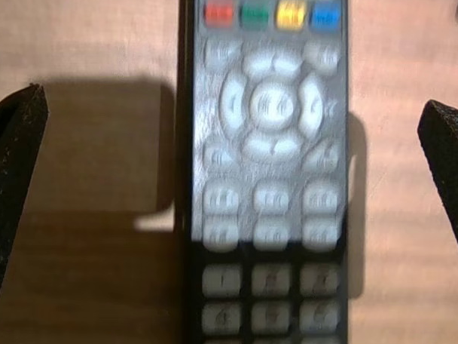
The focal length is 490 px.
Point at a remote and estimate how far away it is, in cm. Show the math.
Location: (264, 44)
Edge pixels: (184, 127), (346, 127)
Span in the image = 346 − 184 = 162 px
Actual span ≈ 4.7 cm
Depth = focal length × actual span / span in the image = 490 × 4.7 / 162 = 14.2 cm
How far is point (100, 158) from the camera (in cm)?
15.9
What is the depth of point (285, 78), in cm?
14.1
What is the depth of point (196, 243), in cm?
13.7
